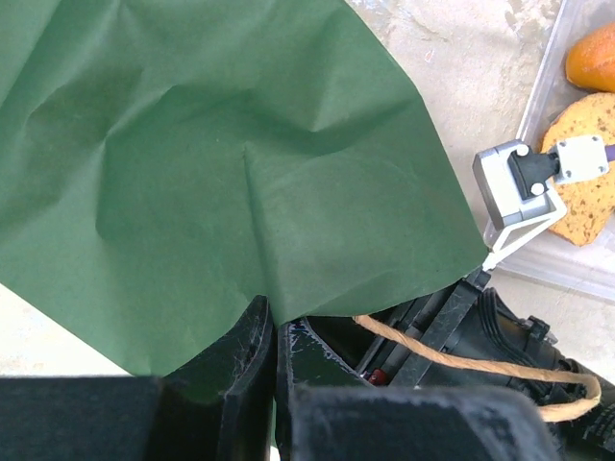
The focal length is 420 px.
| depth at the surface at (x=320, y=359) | 3.5 inches |
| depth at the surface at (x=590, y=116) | 12.1 inches |
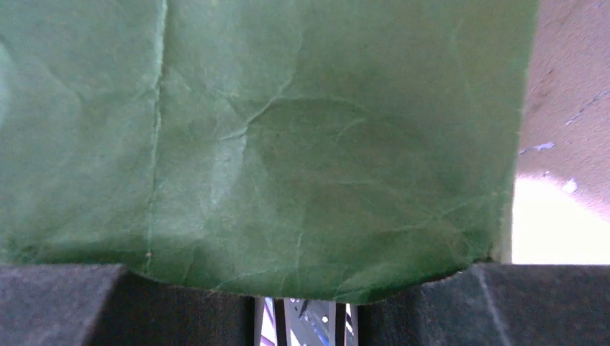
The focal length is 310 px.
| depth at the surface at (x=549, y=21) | 5.5 inches |
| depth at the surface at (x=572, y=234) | 5.8 inches |
